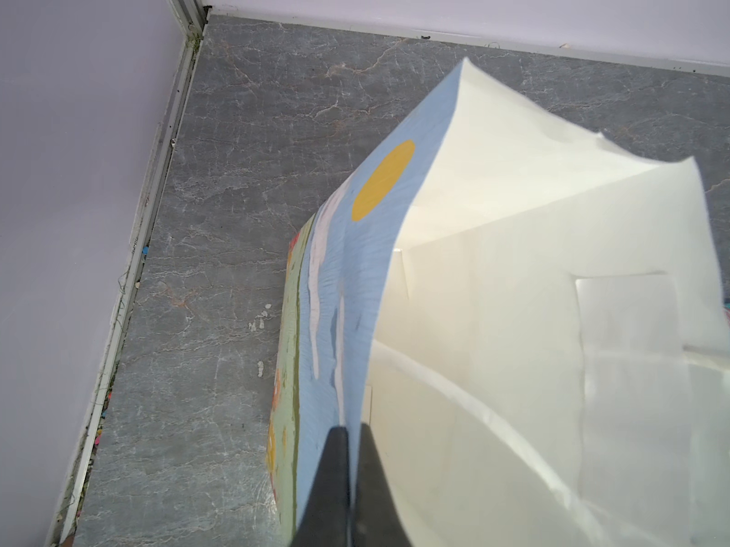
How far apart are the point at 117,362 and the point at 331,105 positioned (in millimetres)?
414

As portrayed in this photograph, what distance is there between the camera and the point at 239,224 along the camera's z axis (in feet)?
1.26

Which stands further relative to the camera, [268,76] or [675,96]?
[675,96]

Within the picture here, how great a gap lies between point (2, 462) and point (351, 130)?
1.691ft

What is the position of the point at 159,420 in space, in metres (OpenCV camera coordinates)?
(-0.234, 0.156, 0.332)

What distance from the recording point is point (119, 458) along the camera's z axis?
1.053 feet

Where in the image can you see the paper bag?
(515, 284)

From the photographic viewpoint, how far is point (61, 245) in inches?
12.07

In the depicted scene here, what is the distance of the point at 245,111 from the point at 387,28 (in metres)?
0.25

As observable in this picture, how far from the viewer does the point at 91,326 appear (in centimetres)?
35.5

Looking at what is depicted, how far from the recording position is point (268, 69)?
43.7 cm

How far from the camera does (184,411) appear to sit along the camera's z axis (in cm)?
33.7

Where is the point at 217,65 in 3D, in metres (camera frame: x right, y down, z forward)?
(-0.218, -0.286, 0.432)

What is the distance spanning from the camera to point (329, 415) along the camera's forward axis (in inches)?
3.80

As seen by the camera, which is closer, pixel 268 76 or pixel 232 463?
pixel 232 463

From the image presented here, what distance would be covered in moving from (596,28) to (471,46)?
0.593 ft

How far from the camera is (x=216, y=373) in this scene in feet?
1.14

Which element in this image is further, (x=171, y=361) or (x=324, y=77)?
(x=324, y=77)
